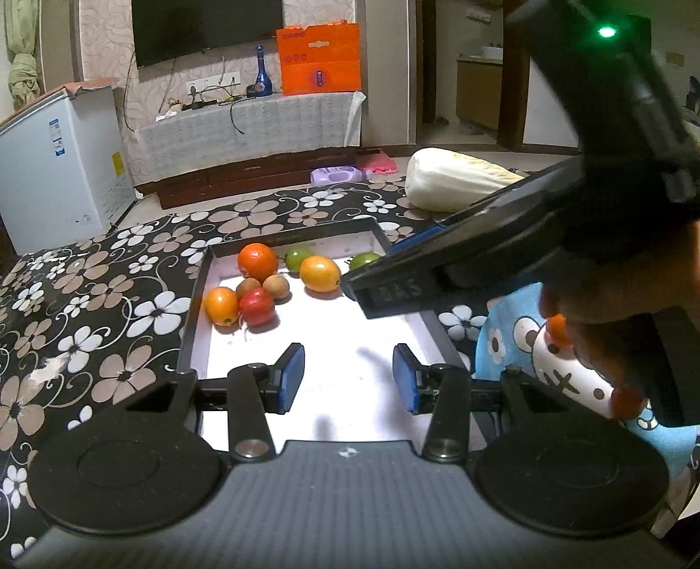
Input: how wide the red fruit at pixel (x=256, y=307) is?
(a) 8 centimetres
(b) 5 centimetres
(c) 3 centimetres
Output: (c) 3 centimetres
